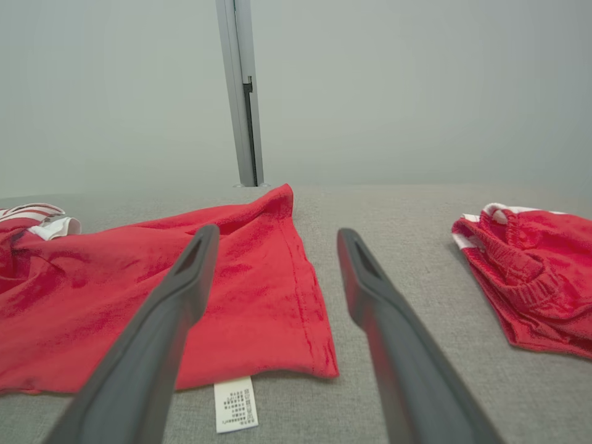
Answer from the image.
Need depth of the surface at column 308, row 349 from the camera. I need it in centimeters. Approximately 20.3 cm.
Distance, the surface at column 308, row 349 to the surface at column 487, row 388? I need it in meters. Roughly 0.115 m.
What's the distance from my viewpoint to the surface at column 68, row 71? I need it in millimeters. It's roughly 662 mm from the lens.
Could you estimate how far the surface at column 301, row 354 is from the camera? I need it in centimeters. Maybe 20.0 cm.
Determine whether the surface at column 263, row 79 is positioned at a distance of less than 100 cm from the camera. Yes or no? Yes.
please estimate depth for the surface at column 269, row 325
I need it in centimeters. It's about 22.7 cm away.
